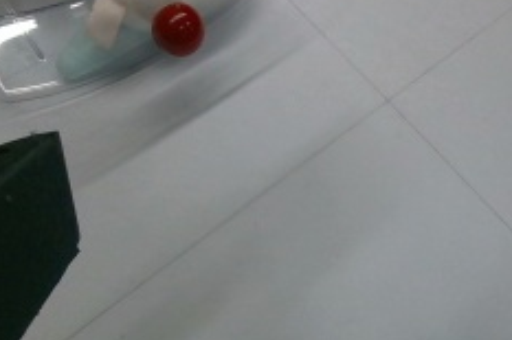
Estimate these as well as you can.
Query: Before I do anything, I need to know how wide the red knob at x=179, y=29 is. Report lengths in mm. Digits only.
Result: 16
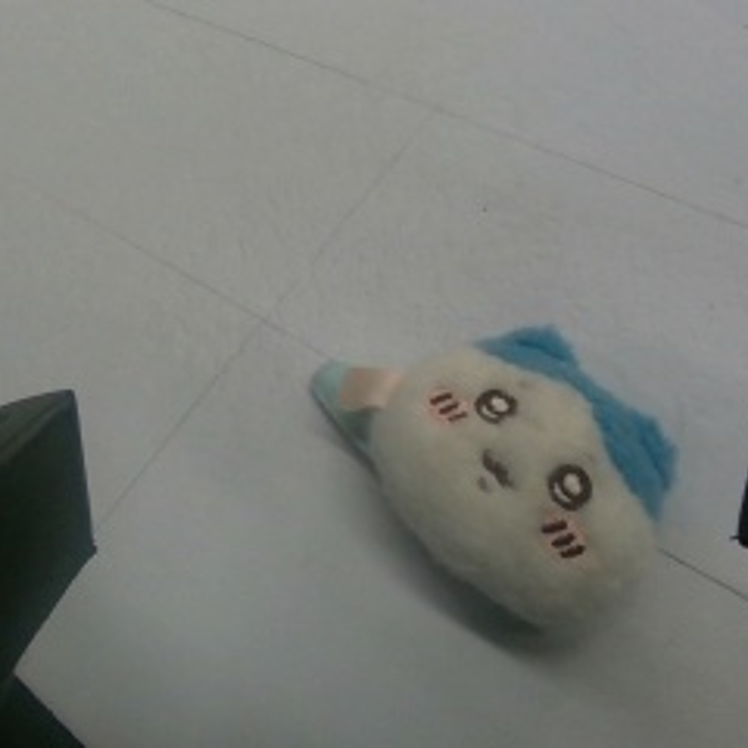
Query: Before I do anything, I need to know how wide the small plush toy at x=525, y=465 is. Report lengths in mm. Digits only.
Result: 60
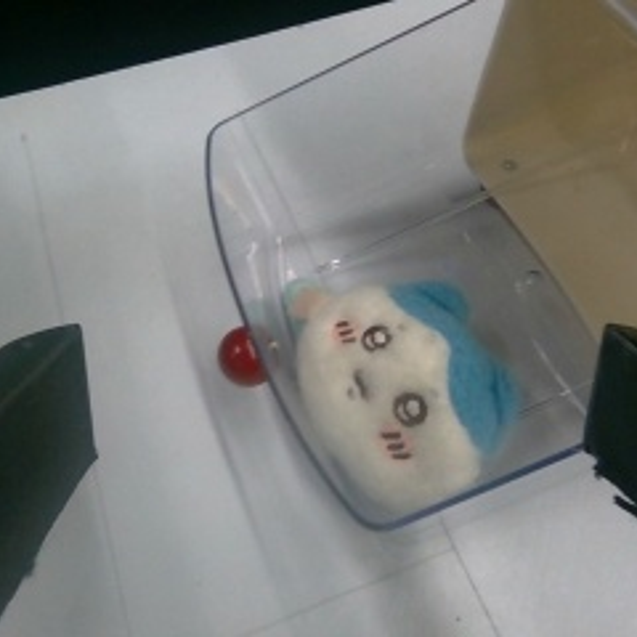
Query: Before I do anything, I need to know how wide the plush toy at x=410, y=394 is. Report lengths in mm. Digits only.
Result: 54
